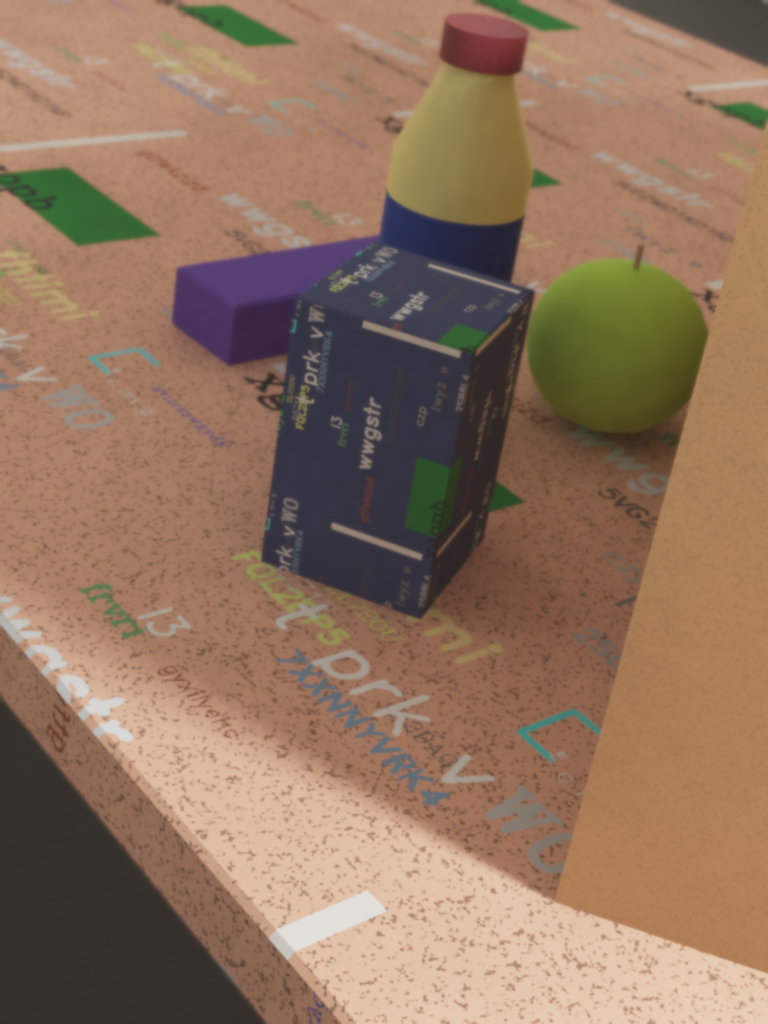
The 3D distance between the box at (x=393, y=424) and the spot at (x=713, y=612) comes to 0.156 meters.
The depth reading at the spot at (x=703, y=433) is 0.358 meters.
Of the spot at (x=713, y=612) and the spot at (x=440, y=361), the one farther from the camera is the spot at (x=440, y=361).
